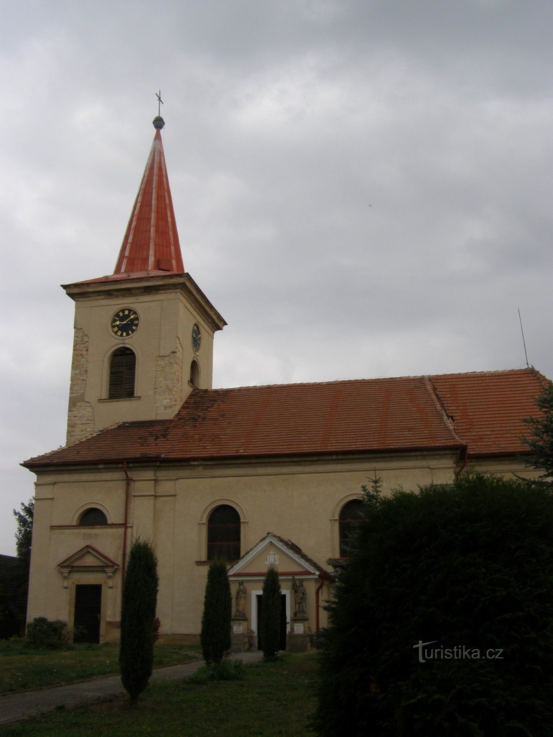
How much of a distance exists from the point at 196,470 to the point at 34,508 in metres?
6.21

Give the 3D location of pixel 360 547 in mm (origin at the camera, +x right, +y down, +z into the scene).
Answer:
(886, 1901, 7340)

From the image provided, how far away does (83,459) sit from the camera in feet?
77.5

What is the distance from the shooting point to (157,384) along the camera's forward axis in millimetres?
25812

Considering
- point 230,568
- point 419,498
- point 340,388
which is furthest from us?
point 340,388

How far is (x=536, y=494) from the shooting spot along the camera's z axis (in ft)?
22.3

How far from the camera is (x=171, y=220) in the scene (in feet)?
96.8

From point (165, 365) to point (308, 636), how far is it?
11.4 meters

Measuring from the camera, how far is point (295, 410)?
2481 centimetres

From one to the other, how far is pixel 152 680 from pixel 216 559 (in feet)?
11.4

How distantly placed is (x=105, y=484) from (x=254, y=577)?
6.37 m

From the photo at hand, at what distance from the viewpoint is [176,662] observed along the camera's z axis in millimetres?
17109

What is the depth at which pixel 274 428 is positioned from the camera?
78.2 feet

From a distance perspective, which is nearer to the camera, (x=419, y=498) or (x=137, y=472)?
(x=419, y=498)

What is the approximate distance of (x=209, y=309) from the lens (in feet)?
96.1

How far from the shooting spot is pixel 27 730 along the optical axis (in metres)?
9.30

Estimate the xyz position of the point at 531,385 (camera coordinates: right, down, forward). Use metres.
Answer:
(8.87, 0.60, 24.09)

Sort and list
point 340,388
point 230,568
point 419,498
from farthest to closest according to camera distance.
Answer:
point 340,388, point 230,568, point 419,498

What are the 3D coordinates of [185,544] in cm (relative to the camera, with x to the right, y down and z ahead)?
(-297, 572, 2250)

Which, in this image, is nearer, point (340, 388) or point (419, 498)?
point (419, 498)

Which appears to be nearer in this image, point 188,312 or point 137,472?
point 137,472

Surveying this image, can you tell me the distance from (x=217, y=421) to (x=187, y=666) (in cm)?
1000

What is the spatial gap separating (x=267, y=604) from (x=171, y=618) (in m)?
5.94
